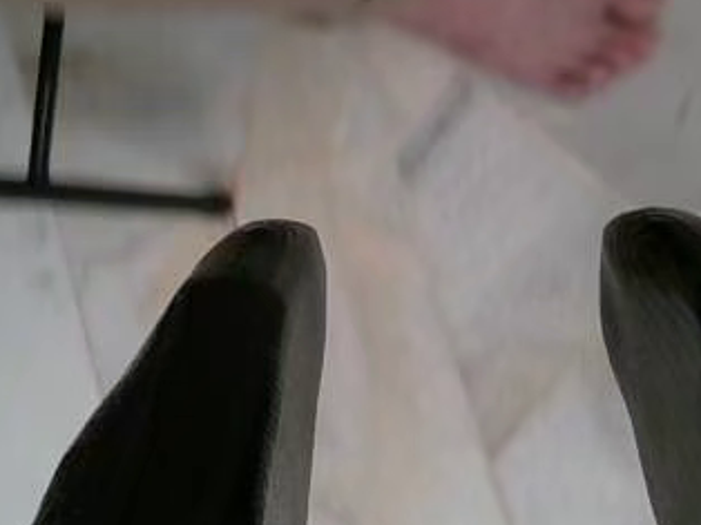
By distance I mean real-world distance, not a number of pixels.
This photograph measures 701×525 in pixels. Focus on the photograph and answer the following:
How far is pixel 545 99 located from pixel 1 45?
1.688 ft

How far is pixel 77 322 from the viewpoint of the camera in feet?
2.73

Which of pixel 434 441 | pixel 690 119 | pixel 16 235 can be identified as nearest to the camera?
pixel 690 119

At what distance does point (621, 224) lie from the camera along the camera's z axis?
3.89 inches

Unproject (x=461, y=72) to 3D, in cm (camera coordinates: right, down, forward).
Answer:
(8.4, -14.4, 68.5)

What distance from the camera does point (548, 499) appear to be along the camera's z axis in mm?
672

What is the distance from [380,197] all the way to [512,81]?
0.14m

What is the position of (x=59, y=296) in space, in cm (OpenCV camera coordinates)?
(-25.9, 2.9, 84.0)

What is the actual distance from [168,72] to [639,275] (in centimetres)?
74.2

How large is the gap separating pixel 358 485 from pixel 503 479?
114mm

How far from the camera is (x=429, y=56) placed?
0.69 m

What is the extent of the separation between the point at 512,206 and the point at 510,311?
3.04 inches

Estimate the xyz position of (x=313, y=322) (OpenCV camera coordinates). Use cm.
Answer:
(-0.4, 0.6, 9.4)

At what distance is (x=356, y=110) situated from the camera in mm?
718

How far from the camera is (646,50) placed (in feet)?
2.06

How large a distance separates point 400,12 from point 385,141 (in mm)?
115

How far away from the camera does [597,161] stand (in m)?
0.65

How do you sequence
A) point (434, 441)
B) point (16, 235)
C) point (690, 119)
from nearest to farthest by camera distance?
point (690, 119) < point (434, 441) < point (16, 235)

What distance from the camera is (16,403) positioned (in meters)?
0.86

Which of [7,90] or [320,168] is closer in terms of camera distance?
[320,168]

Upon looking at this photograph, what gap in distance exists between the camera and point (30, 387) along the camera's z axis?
85.6 cm

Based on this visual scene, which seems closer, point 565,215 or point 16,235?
point 565,215
